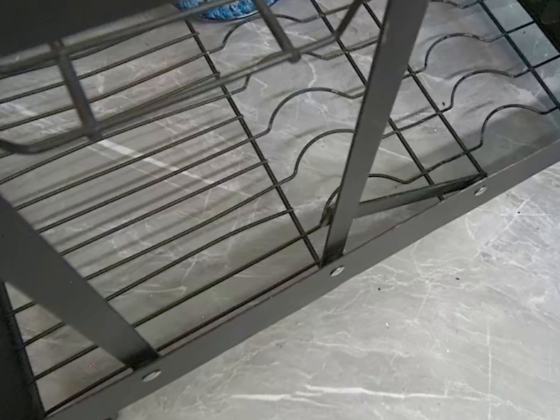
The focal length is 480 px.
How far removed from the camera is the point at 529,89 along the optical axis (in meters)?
0.358

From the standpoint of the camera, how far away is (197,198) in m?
0.330

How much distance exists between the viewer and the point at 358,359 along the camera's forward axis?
0.943 ft

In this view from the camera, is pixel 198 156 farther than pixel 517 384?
Yes

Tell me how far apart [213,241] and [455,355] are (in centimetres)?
16.5

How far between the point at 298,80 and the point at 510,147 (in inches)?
6.67

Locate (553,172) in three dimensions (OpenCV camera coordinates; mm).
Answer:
(209, -27, 331)

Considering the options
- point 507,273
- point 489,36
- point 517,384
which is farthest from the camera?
point 489,36

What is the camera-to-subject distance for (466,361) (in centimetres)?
28.4

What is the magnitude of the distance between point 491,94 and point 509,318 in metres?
0.169

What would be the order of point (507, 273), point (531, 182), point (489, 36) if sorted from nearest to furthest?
point (507, 273) < point (531, 182) < point (489, 36)

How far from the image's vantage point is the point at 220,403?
283mm

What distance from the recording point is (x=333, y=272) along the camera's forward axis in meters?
0.263

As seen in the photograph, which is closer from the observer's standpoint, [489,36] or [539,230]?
[539,230]

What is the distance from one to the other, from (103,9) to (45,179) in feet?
0.932

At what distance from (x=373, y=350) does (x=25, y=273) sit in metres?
0.209

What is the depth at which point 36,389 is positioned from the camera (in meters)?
0.285

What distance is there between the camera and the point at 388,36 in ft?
0.361

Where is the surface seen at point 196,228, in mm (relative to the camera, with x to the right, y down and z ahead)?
(-49, 10, 322)

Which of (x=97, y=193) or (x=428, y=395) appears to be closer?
(x=428, y=395)

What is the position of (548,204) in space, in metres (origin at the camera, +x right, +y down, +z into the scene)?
(0.198, -0.004, 0.321)

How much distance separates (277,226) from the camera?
32.0cm
